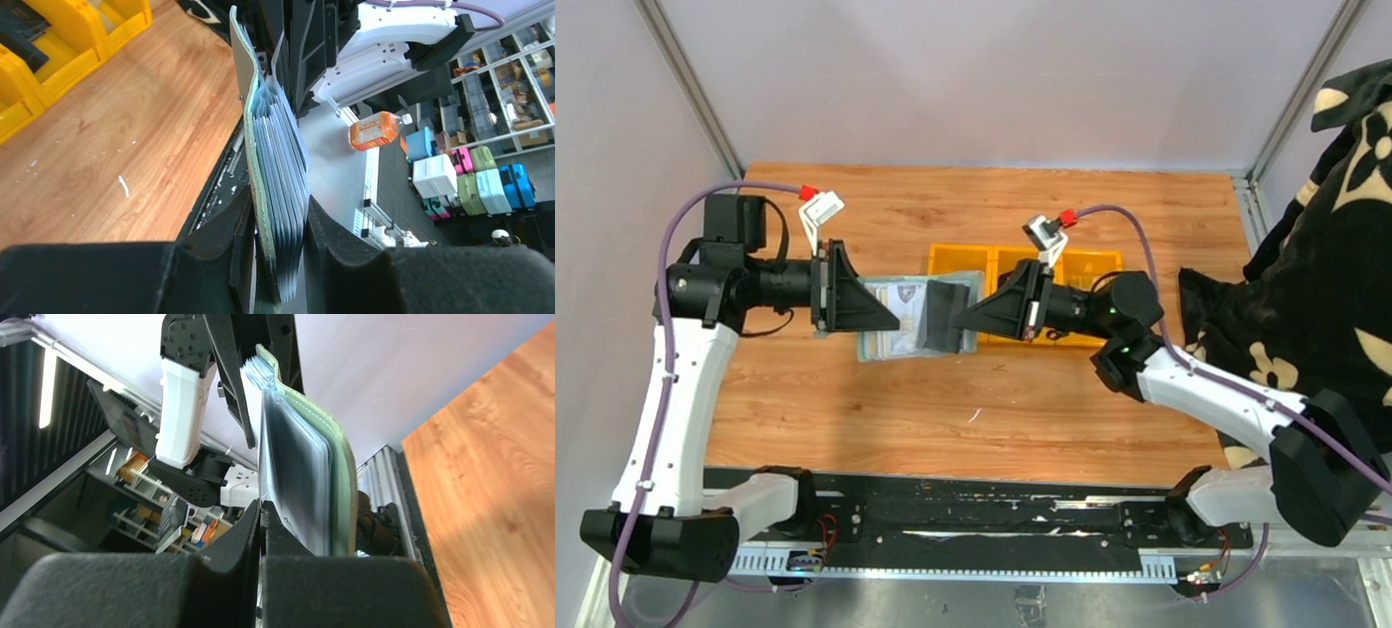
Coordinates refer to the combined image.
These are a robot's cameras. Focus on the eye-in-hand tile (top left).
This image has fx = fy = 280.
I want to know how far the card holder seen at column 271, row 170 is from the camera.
roughly 11.2 cm
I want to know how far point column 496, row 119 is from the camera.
roughly 424.4 cm
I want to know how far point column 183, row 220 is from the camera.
roughly 46.7 cm
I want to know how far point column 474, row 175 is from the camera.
roughly 389.4 cm
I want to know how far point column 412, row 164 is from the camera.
roughly 416.2 cm
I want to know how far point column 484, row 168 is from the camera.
roughly 392.7 cm
